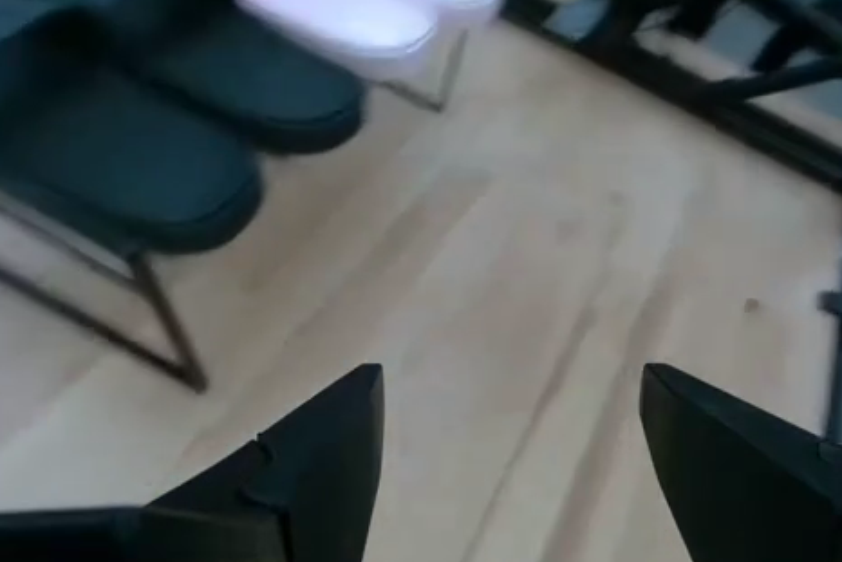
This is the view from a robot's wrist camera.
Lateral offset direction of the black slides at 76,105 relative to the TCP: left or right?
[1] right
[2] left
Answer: 2
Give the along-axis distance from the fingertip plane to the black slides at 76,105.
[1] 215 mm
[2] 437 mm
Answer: 1
